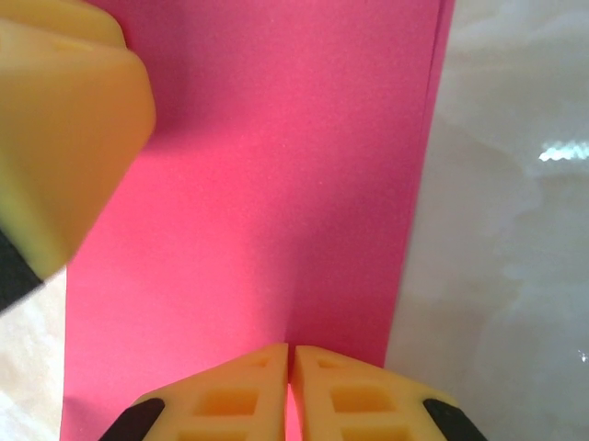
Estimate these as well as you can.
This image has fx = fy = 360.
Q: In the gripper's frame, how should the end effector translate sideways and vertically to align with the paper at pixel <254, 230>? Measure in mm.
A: 10 millimetres to the left and 33 millimetres up
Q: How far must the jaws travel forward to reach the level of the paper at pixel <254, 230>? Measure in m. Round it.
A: about 0.01 metres
